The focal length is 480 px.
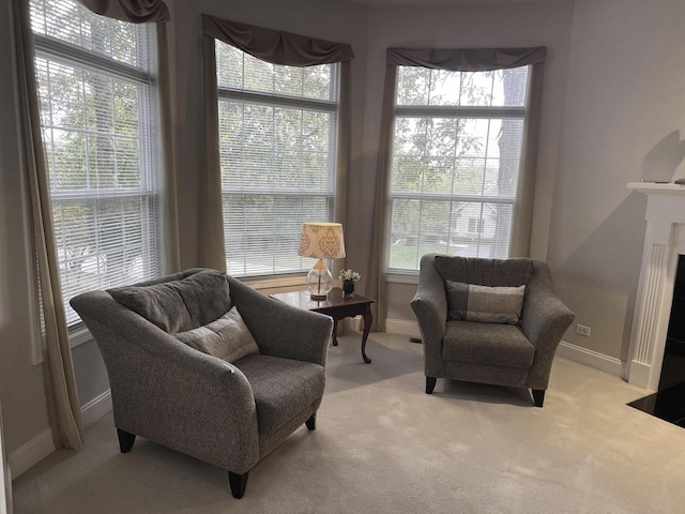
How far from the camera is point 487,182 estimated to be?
14.1 ft

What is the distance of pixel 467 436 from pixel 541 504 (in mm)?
617

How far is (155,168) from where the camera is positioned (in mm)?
3311

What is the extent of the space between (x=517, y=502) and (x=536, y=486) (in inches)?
7.3

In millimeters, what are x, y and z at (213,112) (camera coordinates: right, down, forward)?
(-948, -1058, 3549)

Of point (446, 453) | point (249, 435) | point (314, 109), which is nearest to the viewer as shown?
point (249, 435)

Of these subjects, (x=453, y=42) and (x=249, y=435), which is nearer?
(x=249, y=435)

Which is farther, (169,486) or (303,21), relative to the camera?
(303,21)

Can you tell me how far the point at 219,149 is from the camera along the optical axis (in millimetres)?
3693

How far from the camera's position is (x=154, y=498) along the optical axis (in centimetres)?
216

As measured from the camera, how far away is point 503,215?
4320mm

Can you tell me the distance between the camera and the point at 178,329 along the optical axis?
2432mm

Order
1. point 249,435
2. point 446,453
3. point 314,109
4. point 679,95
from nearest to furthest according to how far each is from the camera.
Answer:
point 249,435 < point 446,453 < point 679,95 < point 314,109

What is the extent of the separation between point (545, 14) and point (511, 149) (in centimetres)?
110

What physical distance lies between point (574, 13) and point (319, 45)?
209 cm

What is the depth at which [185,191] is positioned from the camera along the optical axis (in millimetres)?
3584

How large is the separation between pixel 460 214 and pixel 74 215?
3.08 metres

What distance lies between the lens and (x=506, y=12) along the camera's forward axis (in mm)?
4039

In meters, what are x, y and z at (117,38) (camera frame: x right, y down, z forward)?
(-1.36, -1.32, 2.91)

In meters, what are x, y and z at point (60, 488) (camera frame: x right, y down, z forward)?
(-1.28, 1.05, 2.20)

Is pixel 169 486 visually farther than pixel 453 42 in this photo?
No

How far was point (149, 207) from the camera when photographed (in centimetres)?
332

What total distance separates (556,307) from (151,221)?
9.16ft
